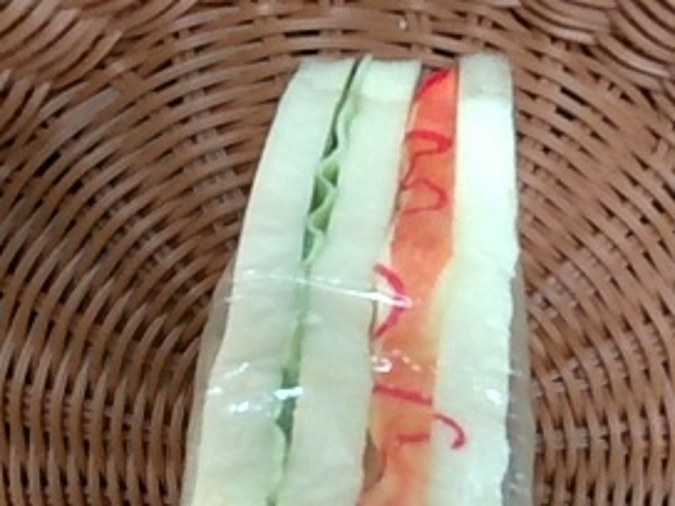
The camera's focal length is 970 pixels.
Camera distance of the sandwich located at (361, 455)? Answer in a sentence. The camera is separated from the sandwich located at (361, 455) by 149 mm.
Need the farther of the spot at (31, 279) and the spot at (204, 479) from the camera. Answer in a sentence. Given the spot at (31, 279) and the spot at (204, 479), the farther one from the lens is the spot at (31, 279).
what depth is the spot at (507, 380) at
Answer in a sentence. From the viewpoint of this photo, the spot at (507, 380) is 158 mm away.
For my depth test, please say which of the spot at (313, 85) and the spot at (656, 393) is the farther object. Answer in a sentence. Given the spot at (313, 85) and the spot at (656, 393), the farther one from the lens is the spot at (656, 393).
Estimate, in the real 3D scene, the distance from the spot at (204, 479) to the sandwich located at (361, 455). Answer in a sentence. The straight-line distance between the spot at (204, 479) and the sandwich located at (361, 455) is 24 mm.
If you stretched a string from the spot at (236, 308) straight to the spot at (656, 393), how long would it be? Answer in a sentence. Measured in 3D, the distance from the spot at (236, 308) to the spot at (656, 393) is 117 mm.
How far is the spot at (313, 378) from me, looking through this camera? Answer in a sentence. Seen from the camera, the spot at (313, 378) lies at a depth of 157 mm.
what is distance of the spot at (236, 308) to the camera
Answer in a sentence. The depth of the spot at (236, 308) is 168 mm.
